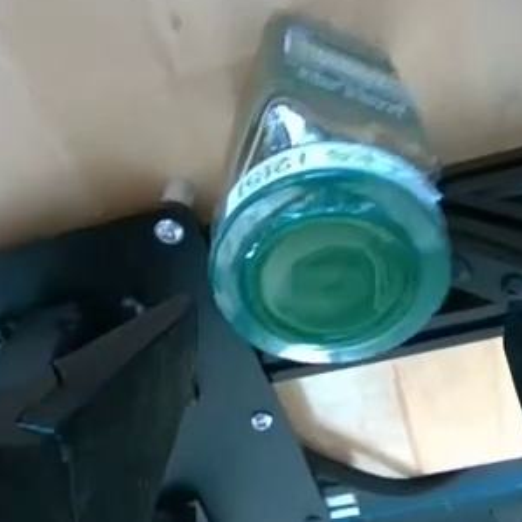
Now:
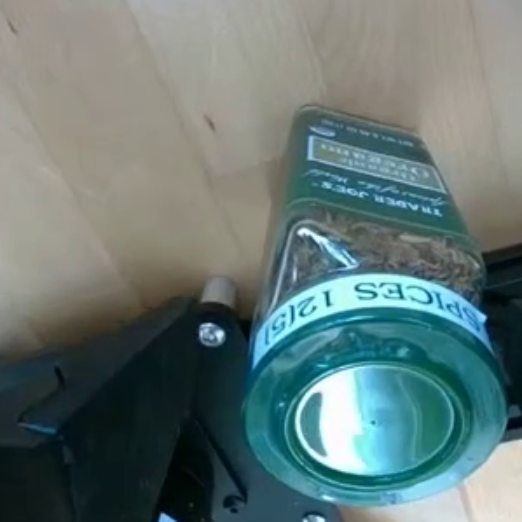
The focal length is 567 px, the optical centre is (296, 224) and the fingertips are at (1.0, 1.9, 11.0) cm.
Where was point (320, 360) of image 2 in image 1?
[289, 212]
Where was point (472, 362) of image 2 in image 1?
[424, 224]
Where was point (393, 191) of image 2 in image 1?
[361, 90]
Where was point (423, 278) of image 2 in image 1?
[387, 152]
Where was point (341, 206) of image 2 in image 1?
[312, 96]
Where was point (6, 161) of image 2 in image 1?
out of view
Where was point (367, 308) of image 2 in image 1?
[337, 168]
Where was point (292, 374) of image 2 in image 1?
[262, 224]
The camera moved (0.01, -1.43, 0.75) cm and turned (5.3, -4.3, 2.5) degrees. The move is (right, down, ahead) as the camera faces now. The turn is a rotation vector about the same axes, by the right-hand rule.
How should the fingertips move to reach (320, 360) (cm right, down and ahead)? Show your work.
In image 1: (289, 212)
Lens distortion: small
Without the rotation = (289, 212) rotated by (-5.3, 4.3, -2.5) degrees = (332, 264)
Shift in y = 264 − 360 = -96 px
Pixels from centre = 264 − 224 = 40 px
Depth = (focal length × move down − pixels from centre × move ahead) ÷ shift = (567 × (-1.43) − 40 × 0.75) ÷ (-96) = (-810.81 − 30) ÷ (-96) = -840.81 ÷ (-96) = 8.8 cm
Right of the camera = (x − centre x) × depth ÷ focal length = (320 − 296) × 8.8 ÷ 567 = 0.4 cm
Down from the camera = (y − centre y) × depth ÷ focal length = (360 − 224) × 8.8 ÷ 567 = 2.1 cm
Offset = (right, down, depth) − fingertips = (0.4, 2.1, 8.8) − (1.0, 1.9, 11.0) = (-0.6, 0.2, -2.2) cm
Would closing now pinch that exact spot? yes
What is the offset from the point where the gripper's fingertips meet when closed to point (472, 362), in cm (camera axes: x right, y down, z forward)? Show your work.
In image 1: (424, 224)
Lens distortion: small
Without the rotation = (424, 224) rotated by (-5.3, 4.3, -2.5) degrees = (471, 270)
Shift in y = 270 − 362 = -92 px
Pixels from centre = 270 − 224 = 46 px
Depth = (focal length × move down − pixels from centre × move ahead) ÷ shift = (567 × (-1.43) − 46 × 0.75) ÷ (-92) = (-810.81 − 34.5) ÷ (-92) = -845.31 ÷ (-92) = 9.2 cm
Right of the camera = (x − centre x) × depth ÷ focal length = (472 − 296) × 9.2 ÷ 567 = 2.9 cm
Down from the camera = (y − centre y) × depth ÷ focal length = (362 − 224) × 9.2 ÷ 567 = 2.2 cm
Offset = (right, down, depth) − fingertips = (2.9, 2.2, 9.2) − (1.0, 1.9, 11.0) = (1.9, 0.3, -1.8) cm
Would closing now pinch that exact spot? yes
